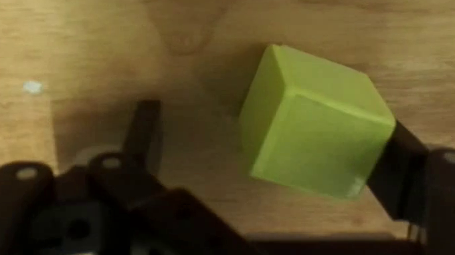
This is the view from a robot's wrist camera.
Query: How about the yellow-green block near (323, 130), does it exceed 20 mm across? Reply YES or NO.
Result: YES
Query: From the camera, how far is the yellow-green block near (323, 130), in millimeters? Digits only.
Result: 129
